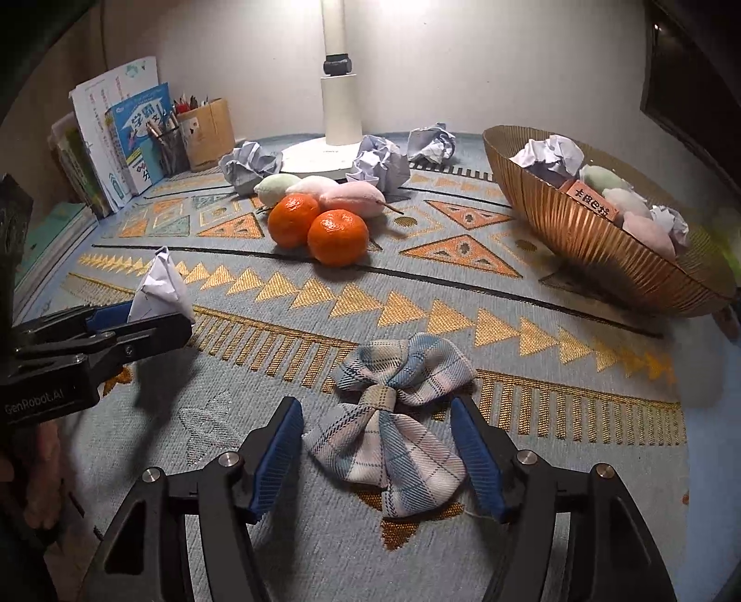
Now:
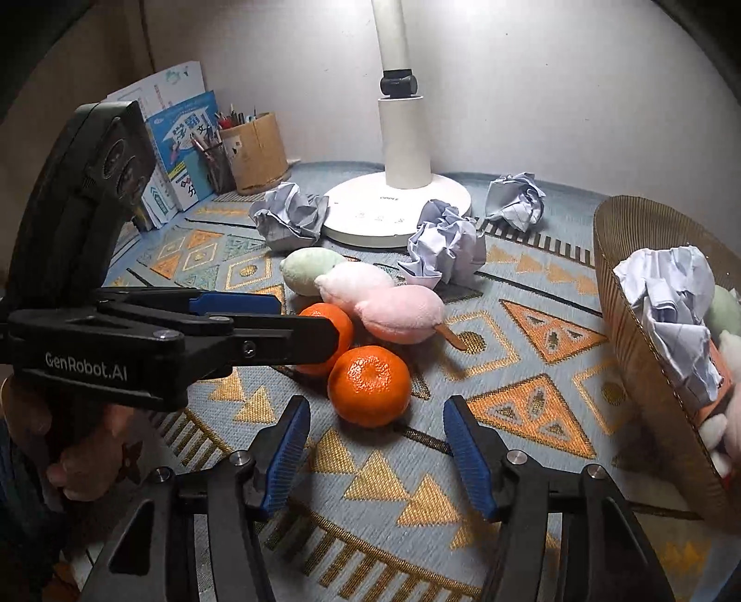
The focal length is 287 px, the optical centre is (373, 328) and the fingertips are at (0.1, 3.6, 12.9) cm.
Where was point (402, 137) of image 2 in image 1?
[340, 106]
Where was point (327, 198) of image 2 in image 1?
[281, 154]
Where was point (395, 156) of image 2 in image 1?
[334, 121]
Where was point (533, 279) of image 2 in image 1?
[449, 189]
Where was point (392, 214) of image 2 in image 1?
[335, 159]
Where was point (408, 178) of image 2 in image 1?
[345, 137]
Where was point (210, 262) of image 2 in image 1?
[180, 216]
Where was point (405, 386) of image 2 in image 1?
[365, 232]
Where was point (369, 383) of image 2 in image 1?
[339, 224]
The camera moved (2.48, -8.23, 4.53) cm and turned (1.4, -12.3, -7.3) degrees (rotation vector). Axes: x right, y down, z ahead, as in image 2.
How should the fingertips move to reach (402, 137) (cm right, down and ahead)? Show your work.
Match in image 1: (340, 106)
Lens distortion: too large to triangulate
Depth by eye ≈ 23.2 cm
Right of the camera ≈ 2.7 cm
Down from the camera ≈ -18.5 cm
Offset = (right, down, depth) − fingertips = (2.7, -18.5, 23.2) − (0.1, 3.6, 12.9) = (2.6, -22.1, 10.3) cm
If I closed now, would that point be between the fingertips? no
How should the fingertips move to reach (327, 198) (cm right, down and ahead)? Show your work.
Match in image 1: (281, 154)
Lens distortion: too large to triangulate
Depth by eye ≈ 24.6 cm
Right of the camera ≈ -4.4 cm
Down from the camera ≈ -12.2 cm
Offset = (right, down, depth) − fingertips = (-4.4, -12.2, 24.6) − (0.1, 3.6, 12.9) = (-4.5, -15.8, 11.7) cm
If I closed now, would that point be between the fingertips? no
